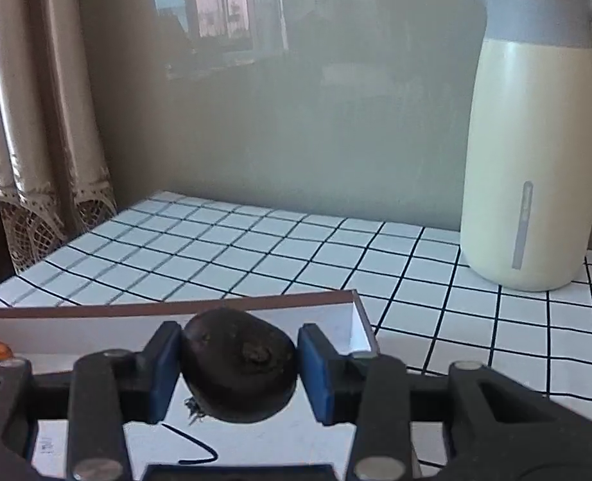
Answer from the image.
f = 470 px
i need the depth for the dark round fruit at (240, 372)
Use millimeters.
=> Around 121 mm
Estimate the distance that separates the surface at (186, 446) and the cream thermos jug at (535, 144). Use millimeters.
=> Around 333 mm
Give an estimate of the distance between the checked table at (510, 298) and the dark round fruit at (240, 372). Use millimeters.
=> Around 338 mm
